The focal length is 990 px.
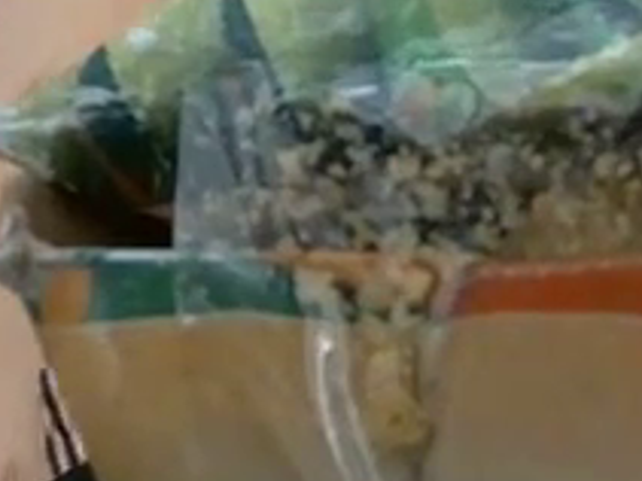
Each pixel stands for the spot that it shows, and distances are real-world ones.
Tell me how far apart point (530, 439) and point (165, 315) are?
21mm

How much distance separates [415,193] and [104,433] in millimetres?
22

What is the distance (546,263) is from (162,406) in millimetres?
23

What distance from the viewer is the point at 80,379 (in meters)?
0.059

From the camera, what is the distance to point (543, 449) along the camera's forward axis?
0.053 meters

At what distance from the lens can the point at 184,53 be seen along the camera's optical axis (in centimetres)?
6.2

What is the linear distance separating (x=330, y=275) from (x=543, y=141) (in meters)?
0.014

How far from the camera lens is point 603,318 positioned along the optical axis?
5.1 centimetres

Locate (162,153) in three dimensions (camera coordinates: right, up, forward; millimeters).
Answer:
(-10, 6, 63)

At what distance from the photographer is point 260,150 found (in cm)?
5.8

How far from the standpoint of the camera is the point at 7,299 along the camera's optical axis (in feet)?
1.325

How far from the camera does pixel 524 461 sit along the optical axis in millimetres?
53

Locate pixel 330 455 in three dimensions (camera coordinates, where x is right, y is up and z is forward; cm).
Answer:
(0.1, -1.2, 5.5)

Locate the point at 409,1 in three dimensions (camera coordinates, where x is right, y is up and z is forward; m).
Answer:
(0.006, 0.015, 0.061)

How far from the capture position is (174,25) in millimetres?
64

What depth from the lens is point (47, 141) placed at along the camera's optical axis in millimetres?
65

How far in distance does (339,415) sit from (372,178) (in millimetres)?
13
